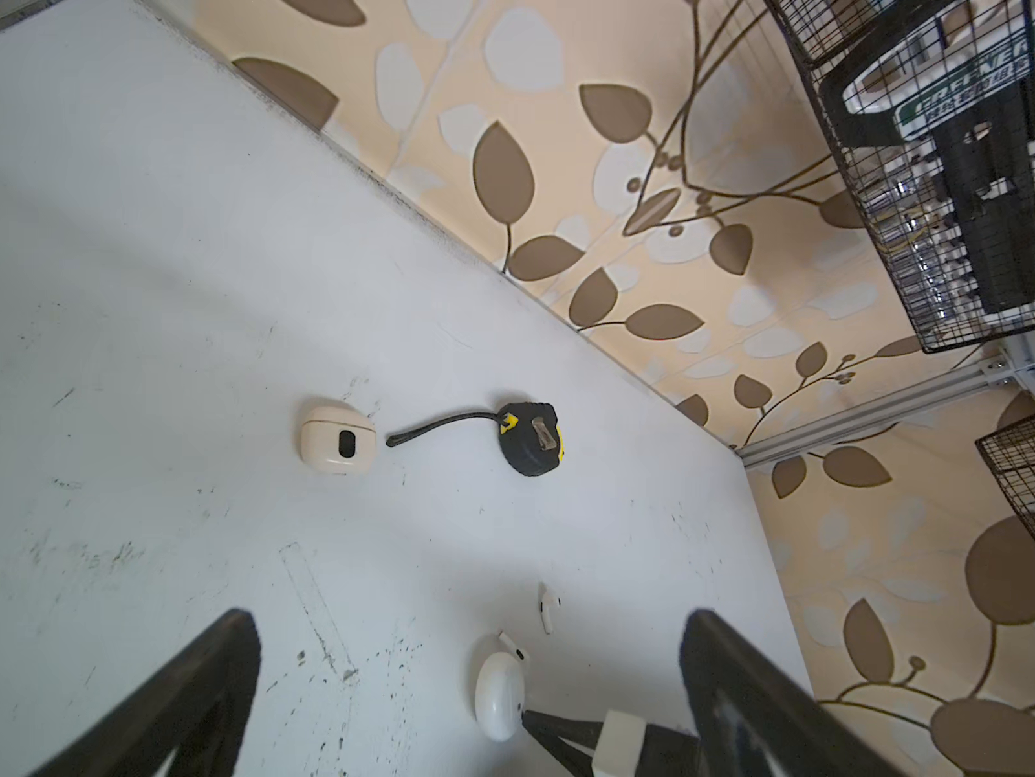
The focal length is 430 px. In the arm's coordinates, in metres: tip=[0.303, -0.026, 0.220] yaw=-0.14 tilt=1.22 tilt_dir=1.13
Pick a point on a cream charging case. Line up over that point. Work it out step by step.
Cream charging case: at (337, 447)
Where the gripper would land: (212, 700)
Gap right in the picture ≈ 0.028 m
Gap up in the picture ≈ 0.135 m
Picture right, in the arm's axes = (cos(yaw), sin(yaw)) = (cos(-0.14), sin(-0.14)) = (0.990, -0.140)
Picture up, in the arm's axes = (-sin(yaw), cos(yaw)) = (0.140, 0.990)
Move = gap right · picture right + gap up · picture up = 0.028 · (0.990, -0.140) + 0.135 · (0.140, 0.990) = (0.047, 0.130) m
Target = tip + move = (0.303, -0.026) + (0.047, 0.130) = (0.350, 0.104) m
Distance to move = √(0.047² + 0.130²) = 0.138 m
Lined up to begin with (within 0.02 m)? 0.138 ≥ 0.02, so no
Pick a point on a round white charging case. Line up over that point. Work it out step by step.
Round white charging case: at (499, 687)
Where the gripper would land: (212, 700)
Gap right in the picture ≈ 0.183 m
Gap up in the picture ≈ 0.013 m
Picture right, in the arm's axes = (cos(yaw), sin(yaw)) = (cos(-0.14), sin(-0.14)) = (0.990, -0.140)
Picture up, in the arm's axes = (-sin(yaw), cos(yaw)) = (0.140, 0.990)
Move = gap right · picture right + gap up · picture up = 0.183 · (0.990, -0.140) + 0.013 · (0.140, 0.990) = (0.183, -0.013) m
Target = tip + move = (0.303, -0.026) + (0.183, -0.013) = (0.486, -0.039) m
Distance to move = √(0.183² + (-0.013)²) = 0.183 m
Lined up to begin with (within 0.02 m)? 0.183 ≥ 0.02, so no
